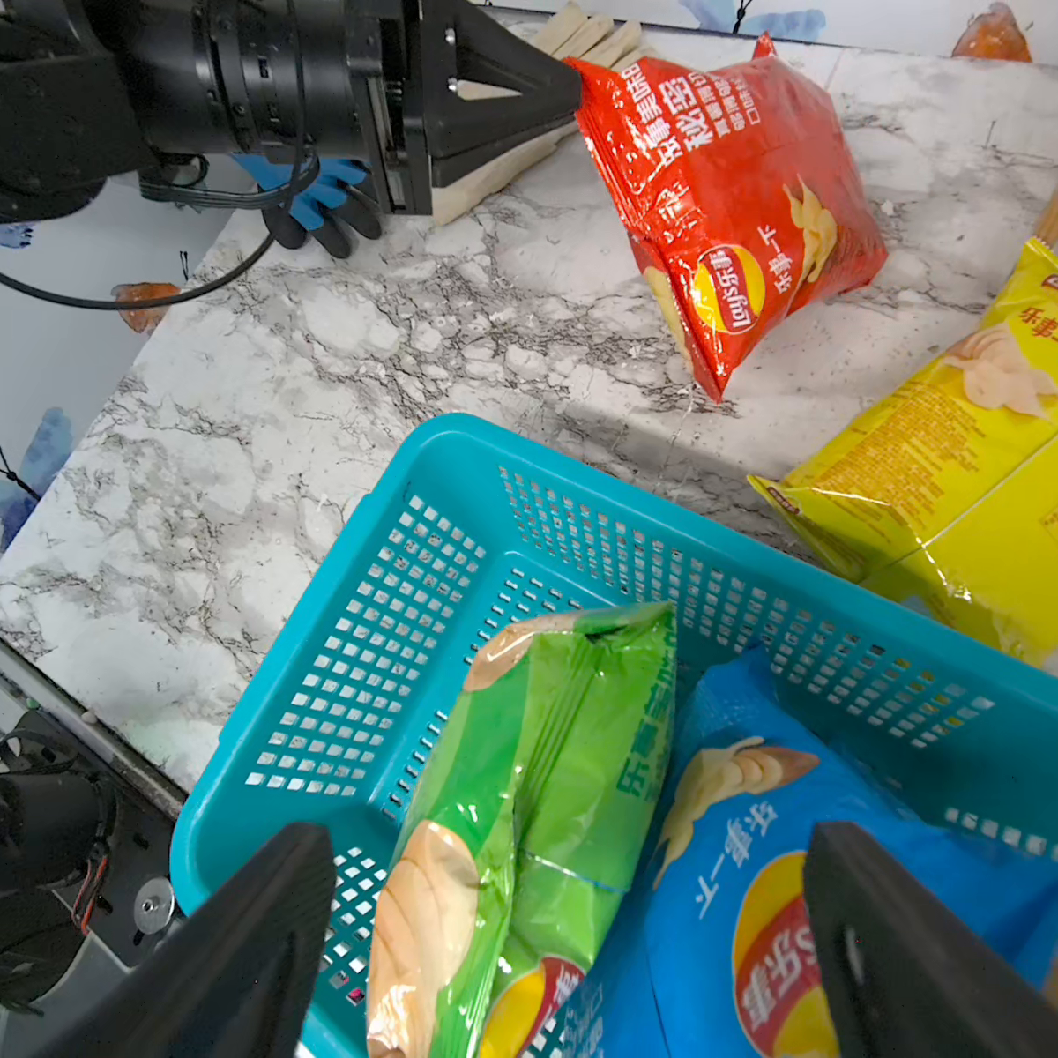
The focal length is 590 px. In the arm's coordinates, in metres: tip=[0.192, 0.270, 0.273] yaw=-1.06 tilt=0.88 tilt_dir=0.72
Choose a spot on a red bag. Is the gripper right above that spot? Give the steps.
Red bag: at (721, 152)
Going straight down, the gripper lands at: (622, 831)
Error right in the image ≈ 0.050 m
Error up in the image ≈ 0.254 m
Image right, in the arm's axes = (cos(yaw), sin(yaw)) = (cos(-1.06), sin(-1.06)) = (0.489, -0.872)
Image up, in the arm's axes = (-sin(yaw), cos(yaw)) = (0.872, 0.489)
Move = error right × image right + error up × image up = 0.050 × (0.489, -0.872) + 0.254 × (0.872, 0.489) = (0.246, 0.081) m
Target = tip + move = (0.192, 0.270) + (0.246, 0.081) = (0.438, 0.351) m
Distance to move = √(0.246² + 0.081²) = 0.259 m
Lined up (within 0.02 m)? 0.259 ≥ 0.02, so no
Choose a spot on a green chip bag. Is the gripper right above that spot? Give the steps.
Green chip bag: at (545, 773)
Going straight down, the gripper lands at: (622, 831)
Error right in the image ≈ -0.021 m
Error up in the image ≈ 0.013 m
Image right, in the arm's axes = (cos(yaw), sin(yaw)) = (cos(-1.06), sin(-1.06)) = (0.489, -0.872)
Image up, in the arm's axes = (-sin(yaw), cos(yaw)) = (0.872, 0.489)
Move = error right × image right + error up × image up = -0.021 × (0.489, -0.872) + 0.013 × (0.872, 0.489) = (0.001, 0.025) m
Target = tip + move = (0.192, 0.270) + (0.001, 0.025) = (0.193, 0.295) m
Distance to move = √(0.001² + 0.025²) = 0.025 m
Lined up (within 0.02 m)? 0.025 ≥ 0.02, so no
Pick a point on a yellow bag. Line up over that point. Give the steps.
Yellow bag: at (1045, 465)
Going straight down, the gripper lands at: (622, 831)
Error right in the image ≈ 0.193 m
Error up in the image ≈ 0.146 m
Image right, in the arm's axes = (cos(yaw), sin(yaw)) = (cos(-1.06), sin(-1.06)) = (0.489, -0.872)
Image up, in the arm's axes = (-sin(yaw), cos(yaw)) = (0.872, 0.489)
Move = error right × image right + error up × image up = 0.193 × (0.489, -0.872) + 0.146 × (0.872, 0.489) = (0.222, -0.097) m
Target = tip + move = (0.192, 0.270) + (0.222, -0.097) = (0.414, 0.173) m
Distance to move = √(0.222² + (-0.097)²) = 0.242 m
Already lined up (within 0.02 m)? 0.242 ≥ 0.02, so no
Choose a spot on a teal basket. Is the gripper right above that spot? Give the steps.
Teal basket: at (492, 534)
Going straight down, the gripper lands at: (622, 831)
Error right in the image ≈ -0.102 m
Error up in the image ≈ 0.153 m
Image right, in the arm's axes = (cos(yaw), sin(yaw)) = (cos(-1.06), sin(-1.06)) = (0.489, -0.872)
Image up, in the arm's axes = (-sin(yaw), cos(yaw)) = (0.872, 0.489)
Move = error right × image right + error up × image up = -0.102 × (0.489, -0.872) + 0.153 × (0.872, 0.489) = (0.084, 0.164) m
Target = tip + move = (0.192, 0.270) + (0.084, 0.164) = (0.276, 0.434) m
Distance to move = √(0.084² + 0.164²) = 0.184 m
Lined up (within 0.02 m)? 0.184 ≥ 0.02, so no
